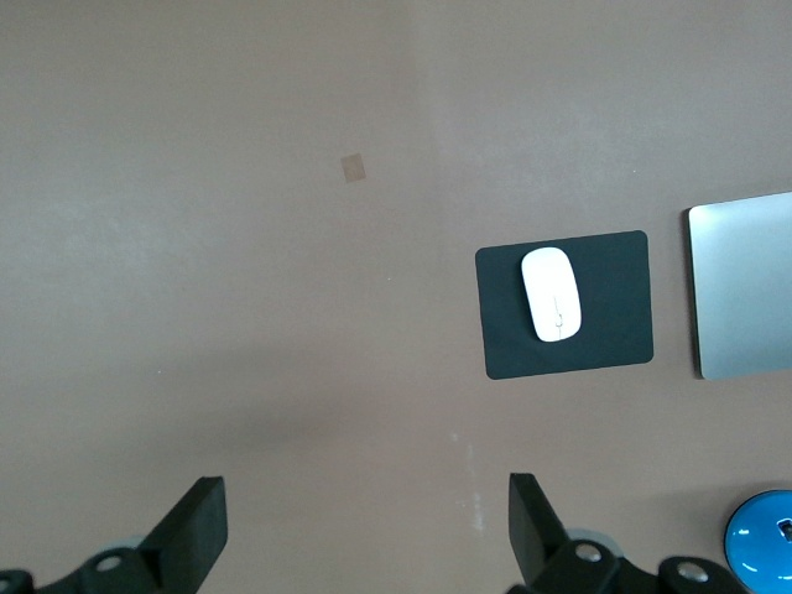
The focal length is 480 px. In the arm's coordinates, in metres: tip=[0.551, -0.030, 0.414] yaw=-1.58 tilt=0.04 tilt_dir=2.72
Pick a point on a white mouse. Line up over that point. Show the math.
White mouse: pixel (548, 277)
Where the gripper would land: (397, 309)
Gap right in the image ~ 0.178 m
Gap up in the image ~ 0.036 m
Image right, in the arm's axes = (cos(yaw), sin(yaw)) = (cos(-1.58), sin(-1.58)) = (-0.009, -1.000)
Image up, in the arm's axes = (-sin(yaw), cos(yaw)) = (1.000, -0.009)
Move = gap right * image right + gap up * image up = 0.178 * (-0.009, -1.000) + 0.036 * (1.000, -0.009) = (0.034, -0.178) m
Goal = tip + move = (0.551, -0.030) + (0.034, -0.178) = (0.585, -0.208) m
Length of the move = sqrt(0.034**2 + (-0.178)**2) = 0.181 m
Lined up before the move (within 0.02 m)? 0.181 >= 0.02, so no
